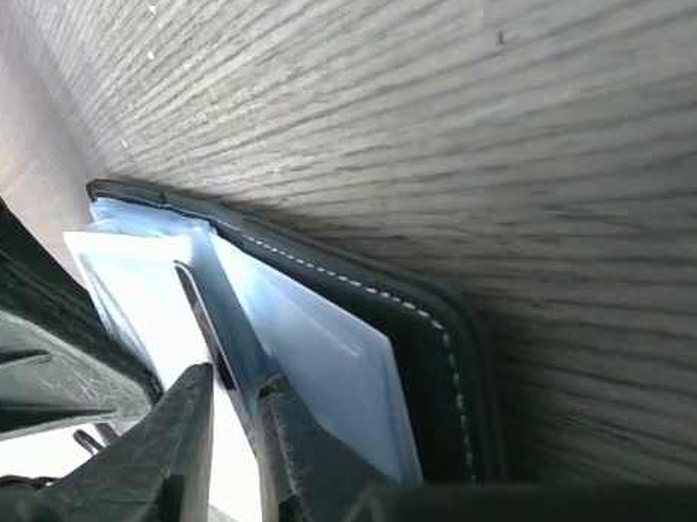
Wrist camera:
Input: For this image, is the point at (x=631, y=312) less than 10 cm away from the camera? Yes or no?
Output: yes
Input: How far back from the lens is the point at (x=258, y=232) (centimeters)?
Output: 11.6 cm
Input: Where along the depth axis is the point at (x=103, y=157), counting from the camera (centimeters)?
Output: 19.0 cm
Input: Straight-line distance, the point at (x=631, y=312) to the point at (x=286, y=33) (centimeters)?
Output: 5.5 cm
